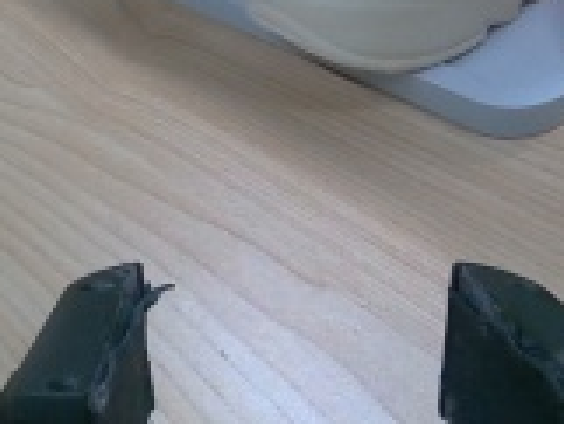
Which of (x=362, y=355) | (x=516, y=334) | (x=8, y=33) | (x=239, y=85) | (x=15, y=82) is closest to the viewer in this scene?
(x=516, y=334)

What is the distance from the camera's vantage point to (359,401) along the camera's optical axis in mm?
192

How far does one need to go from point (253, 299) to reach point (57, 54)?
155 mm

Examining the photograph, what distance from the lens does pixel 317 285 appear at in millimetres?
217

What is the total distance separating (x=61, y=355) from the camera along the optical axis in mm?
77

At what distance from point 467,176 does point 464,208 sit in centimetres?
1.2

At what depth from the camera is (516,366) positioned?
0.082 metres

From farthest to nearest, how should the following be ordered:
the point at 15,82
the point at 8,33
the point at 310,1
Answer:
the point at 8,33 → the point at 15,82 → the point at 310,1

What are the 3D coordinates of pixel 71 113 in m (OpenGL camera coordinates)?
(-0.079, 0.037, -0.287)

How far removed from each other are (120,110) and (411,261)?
0.127 m

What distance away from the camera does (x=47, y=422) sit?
0.227 ft

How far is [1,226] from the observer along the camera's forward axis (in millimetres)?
255

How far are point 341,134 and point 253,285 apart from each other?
64 millimetres

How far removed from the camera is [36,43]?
32.0 centimetres

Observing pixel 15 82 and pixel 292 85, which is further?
pixel 15 82

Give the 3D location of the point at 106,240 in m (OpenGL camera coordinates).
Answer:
(-0.057, -0.009, -0.243)

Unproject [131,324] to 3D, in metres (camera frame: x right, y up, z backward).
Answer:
(-0.018, -0.013, -0.088)

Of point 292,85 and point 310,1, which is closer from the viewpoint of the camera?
point 310,1

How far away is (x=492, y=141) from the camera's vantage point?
0.241 meters

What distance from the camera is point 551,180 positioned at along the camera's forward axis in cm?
22.8

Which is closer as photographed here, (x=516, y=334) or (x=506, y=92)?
(x=516, y=334)

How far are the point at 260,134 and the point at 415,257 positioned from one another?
0.073 metres
